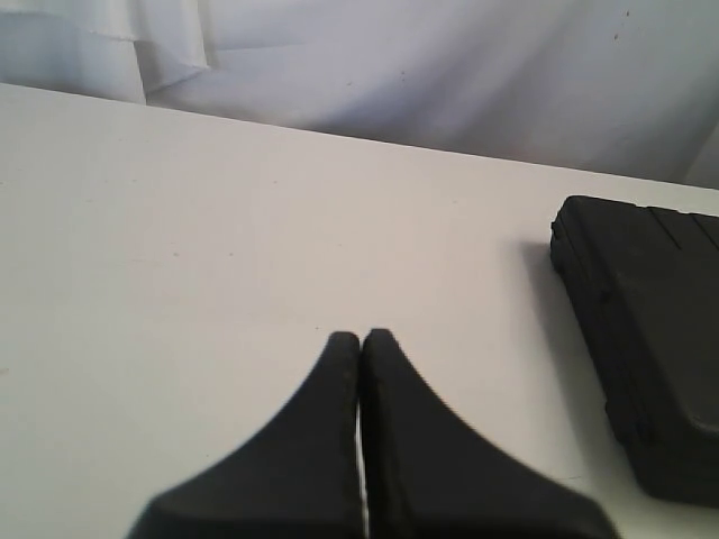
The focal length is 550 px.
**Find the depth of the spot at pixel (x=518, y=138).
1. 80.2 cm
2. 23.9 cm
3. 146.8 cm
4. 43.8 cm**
1

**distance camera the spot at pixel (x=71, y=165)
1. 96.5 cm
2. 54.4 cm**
2

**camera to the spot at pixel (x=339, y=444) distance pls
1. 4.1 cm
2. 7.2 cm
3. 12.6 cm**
2

